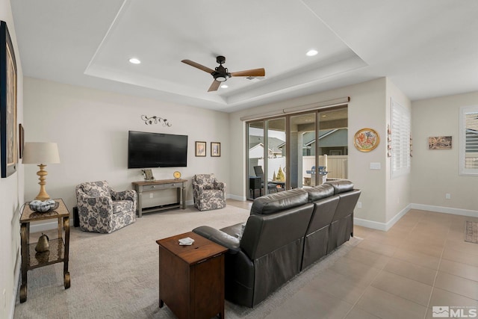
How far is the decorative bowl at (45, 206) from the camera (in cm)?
235.0
